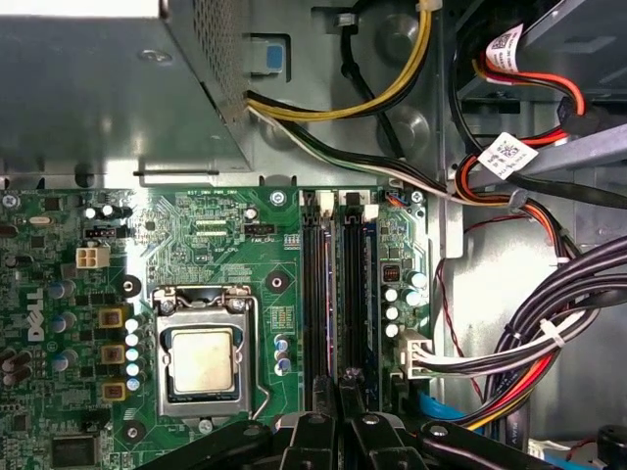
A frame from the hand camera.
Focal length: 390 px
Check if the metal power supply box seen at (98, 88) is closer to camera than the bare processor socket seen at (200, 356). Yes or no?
yes
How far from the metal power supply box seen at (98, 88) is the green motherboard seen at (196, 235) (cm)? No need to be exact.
12 cm
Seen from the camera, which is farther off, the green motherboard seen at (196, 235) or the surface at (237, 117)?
the green motherboard seen at (196, 235)
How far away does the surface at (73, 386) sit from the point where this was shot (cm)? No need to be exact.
20 cm
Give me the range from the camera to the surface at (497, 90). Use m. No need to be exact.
0.20 m
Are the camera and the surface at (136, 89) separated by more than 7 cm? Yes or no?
yes
